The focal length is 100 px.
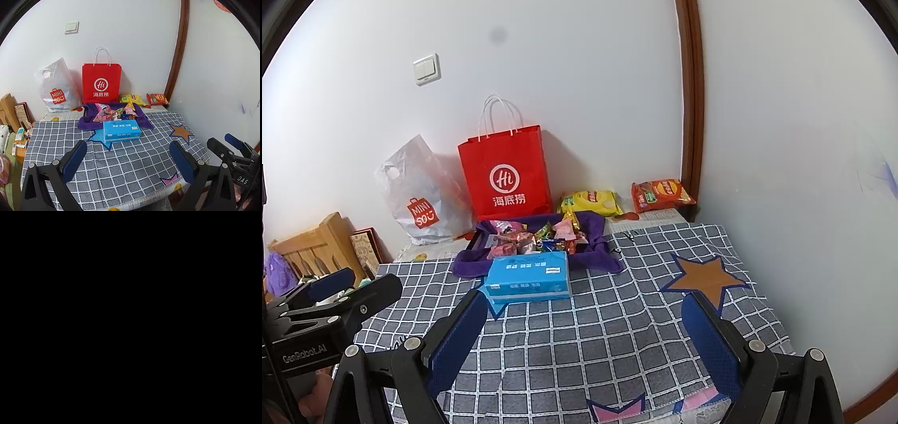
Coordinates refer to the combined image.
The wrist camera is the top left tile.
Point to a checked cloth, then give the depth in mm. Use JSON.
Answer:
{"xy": [123, 162], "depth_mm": 333}

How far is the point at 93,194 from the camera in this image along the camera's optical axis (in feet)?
0.70

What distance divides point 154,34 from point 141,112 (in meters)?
0.57

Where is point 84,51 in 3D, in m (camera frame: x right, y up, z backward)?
(-0.273, 0.383, -0.492)

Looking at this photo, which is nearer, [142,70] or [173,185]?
[173,185]

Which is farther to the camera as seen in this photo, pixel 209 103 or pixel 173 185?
pixel 209 103

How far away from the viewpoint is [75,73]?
0.56 metres

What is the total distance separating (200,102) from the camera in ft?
1.79

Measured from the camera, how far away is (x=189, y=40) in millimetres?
518

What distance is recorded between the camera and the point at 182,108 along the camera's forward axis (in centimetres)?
72.3

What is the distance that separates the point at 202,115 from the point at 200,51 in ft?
1.49

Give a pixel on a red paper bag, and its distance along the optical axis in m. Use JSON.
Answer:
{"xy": [101, 82], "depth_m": 0.560}

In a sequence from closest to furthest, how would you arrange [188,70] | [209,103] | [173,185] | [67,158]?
1. [67,158]
2. [173,185]
3. [209,103]
4. [188,70]

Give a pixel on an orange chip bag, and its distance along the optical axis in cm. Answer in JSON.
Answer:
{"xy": [156, 99], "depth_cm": 79.2}

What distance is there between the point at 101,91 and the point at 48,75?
1.102ft

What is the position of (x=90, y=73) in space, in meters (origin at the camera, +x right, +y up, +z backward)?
(-0.209, 0.224, -0.505)

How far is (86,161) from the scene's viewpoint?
30.9cm

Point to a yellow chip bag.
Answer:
(131, 99)

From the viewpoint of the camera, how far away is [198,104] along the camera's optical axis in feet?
1.84

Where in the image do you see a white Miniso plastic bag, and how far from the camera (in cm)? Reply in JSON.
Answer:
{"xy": [56, 90], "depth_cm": 44.8}

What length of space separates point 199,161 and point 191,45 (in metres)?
0.82

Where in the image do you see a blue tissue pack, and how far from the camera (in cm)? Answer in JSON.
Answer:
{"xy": [121, 131], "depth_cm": 40.3}

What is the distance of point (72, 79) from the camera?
1.664 feet
